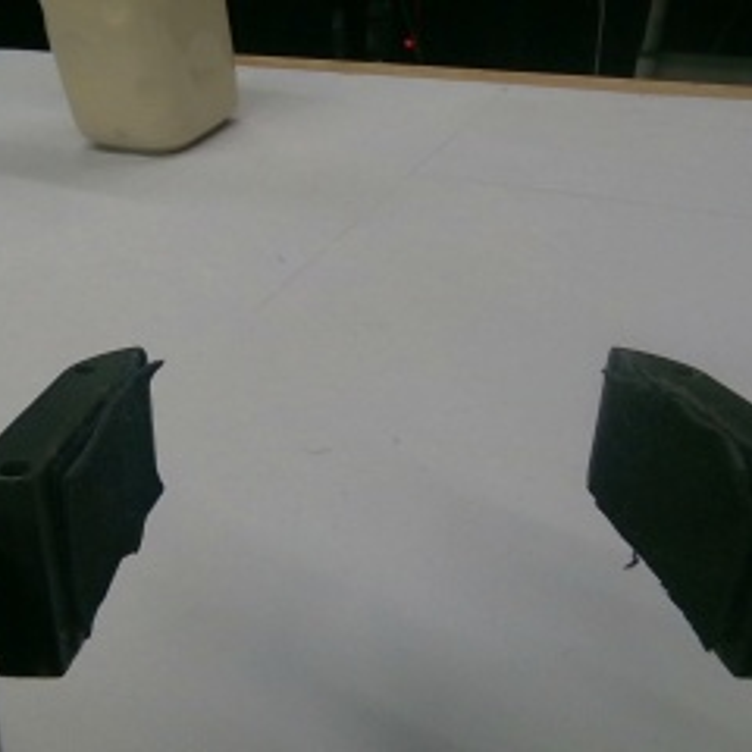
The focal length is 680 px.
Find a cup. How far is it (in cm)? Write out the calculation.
Position in the image: (139, 70)
Edge pixels: (61, 76), (233, 76)
Span in the image = 233 - 61 = 172 px
True span ≈ 9.4 cm
Distance = focal length * true span / span in the image = 680 * 9.4 / 172 = 37.2 cm
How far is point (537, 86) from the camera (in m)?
0.421
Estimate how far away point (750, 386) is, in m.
0.193
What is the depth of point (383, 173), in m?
0.335
